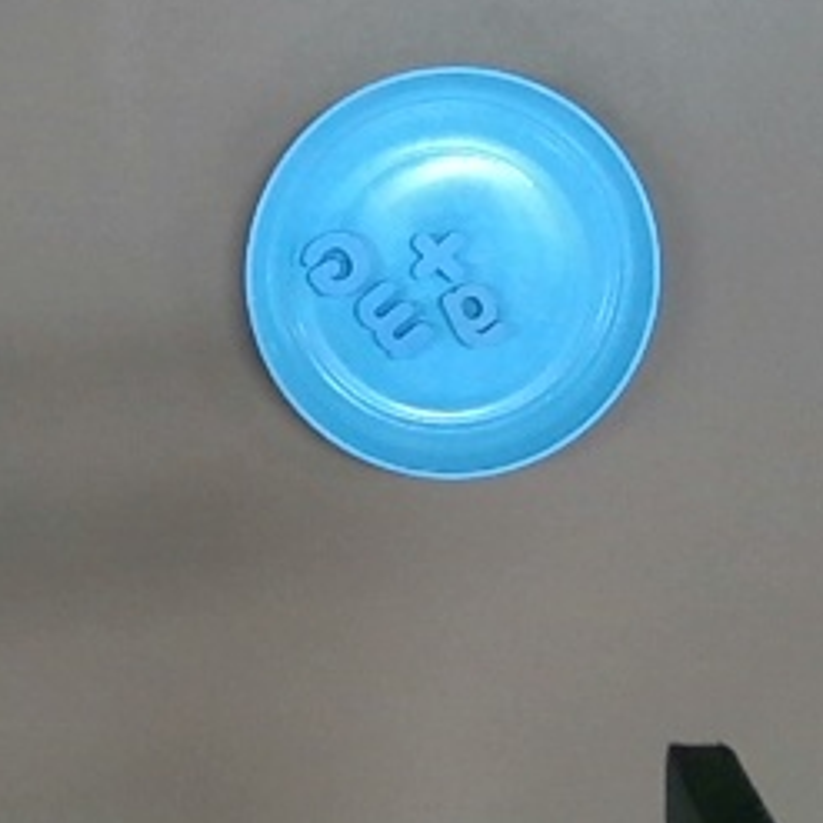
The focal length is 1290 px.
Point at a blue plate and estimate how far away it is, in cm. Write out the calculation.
Position in the image: (454, 238)
Edge pixels: (248, 273), (658, 273)
Apparent size = 658 - 248 = 410 px
Physical size ≈ 19.6 cm
Depth = focal length * physical size / apparent size = 1290 * 19.6 / 410 = 61.7 cm
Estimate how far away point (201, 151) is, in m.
0.629
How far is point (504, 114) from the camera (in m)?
0.615
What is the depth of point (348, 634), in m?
0.662
